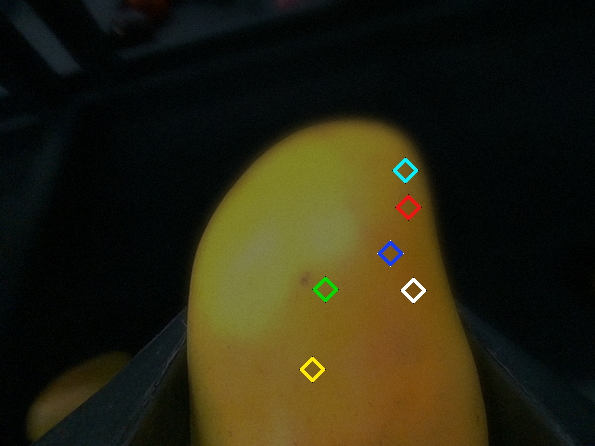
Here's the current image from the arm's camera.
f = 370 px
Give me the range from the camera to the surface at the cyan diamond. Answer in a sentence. Relative to the camera, the surface at the cyan diamond sits at a depth of 81 mm.
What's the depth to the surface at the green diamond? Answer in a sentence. The camera's distance to the surface at the green diamond comes out to 66 mm.
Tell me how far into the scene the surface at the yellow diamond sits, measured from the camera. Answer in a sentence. The z-distance from the camera to the surface at the yellow diamond is 63 mm.
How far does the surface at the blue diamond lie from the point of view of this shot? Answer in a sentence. The estimated depth of the surface at the blue diamond from the camera is 70 mm.
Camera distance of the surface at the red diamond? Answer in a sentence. The surface at the red diamond lies at roughly 76 mm from the camera.
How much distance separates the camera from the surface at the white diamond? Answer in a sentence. In camera coordinates, the surface at the white diamond has a depth of 70 mm.
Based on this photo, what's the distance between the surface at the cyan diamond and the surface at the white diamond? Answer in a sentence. The distance separating the surface at the cyan diamond and the surface at the white diamond is roughly 27 mm.
